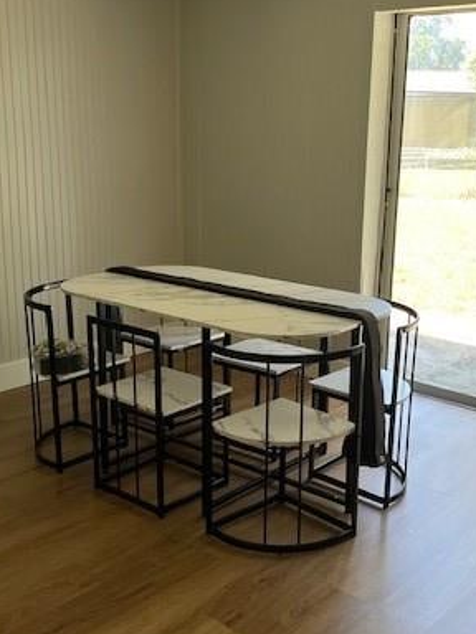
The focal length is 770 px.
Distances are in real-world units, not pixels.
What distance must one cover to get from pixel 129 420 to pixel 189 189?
1775mm

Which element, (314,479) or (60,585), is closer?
(60,585)

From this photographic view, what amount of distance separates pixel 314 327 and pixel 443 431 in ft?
4.48

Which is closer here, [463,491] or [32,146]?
[463,491]

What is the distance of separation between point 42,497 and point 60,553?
0.45 meters

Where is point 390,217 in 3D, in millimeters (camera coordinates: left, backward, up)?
(-855, -4270, 559)

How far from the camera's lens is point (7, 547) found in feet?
9.00

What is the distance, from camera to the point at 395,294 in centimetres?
434

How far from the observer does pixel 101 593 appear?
2479 mm

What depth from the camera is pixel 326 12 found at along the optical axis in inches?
163

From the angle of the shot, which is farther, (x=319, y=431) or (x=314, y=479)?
(x=314, y=479)

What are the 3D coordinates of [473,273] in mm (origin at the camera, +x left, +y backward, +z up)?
(-1238, -4016, 231)

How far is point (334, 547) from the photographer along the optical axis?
9.04 ft

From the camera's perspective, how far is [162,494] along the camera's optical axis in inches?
118

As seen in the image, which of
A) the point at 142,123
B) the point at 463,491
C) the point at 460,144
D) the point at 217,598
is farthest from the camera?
the point at 142,123

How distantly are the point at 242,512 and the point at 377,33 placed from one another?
257 centimetres

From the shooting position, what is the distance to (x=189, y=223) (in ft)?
16.7

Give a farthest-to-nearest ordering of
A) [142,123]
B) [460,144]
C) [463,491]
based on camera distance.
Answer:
[142,123], [460,144], [463,491]

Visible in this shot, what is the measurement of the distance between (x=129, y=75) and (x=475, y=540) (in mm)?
3284

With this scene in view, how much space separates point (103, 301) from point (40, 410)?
41.7 inches

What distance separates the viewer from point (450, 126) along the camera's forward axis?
3969 mm

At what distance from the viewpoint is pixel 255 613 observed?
239 cm

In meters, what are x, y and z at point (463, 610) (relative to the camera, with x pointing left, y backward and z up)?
(-0.71, -2.41, -0.92)
